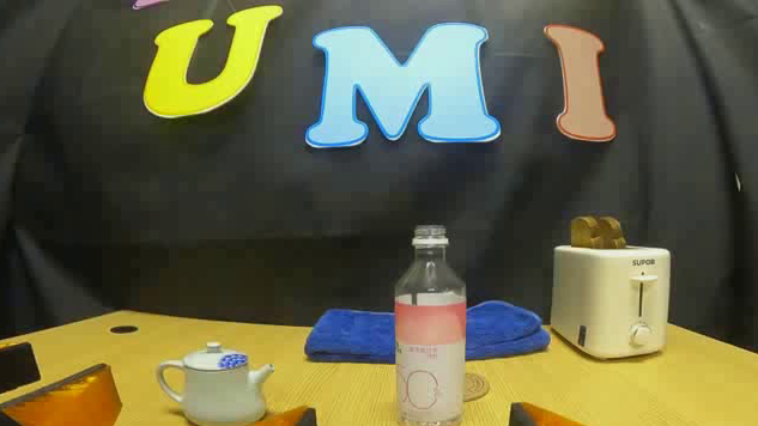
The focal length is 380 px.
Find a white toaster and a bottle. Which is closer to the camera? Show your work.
White toaster: at (607, 279), depth: about 43.9 cm
Bottle: at (432, 291), depth: about 29.0 cm
Comparison: 29.0 < 43.9
Closer: bottle
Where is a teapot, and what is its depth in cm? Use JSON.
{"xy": [219, 402], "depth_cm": 26.1}
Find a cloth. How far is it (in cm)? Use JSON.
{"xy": [352, 333], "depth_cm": 53.1}
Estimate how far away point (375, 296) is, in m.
0.673
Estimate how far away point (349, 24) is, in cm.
66.3
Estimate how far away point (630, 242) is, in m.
0.689
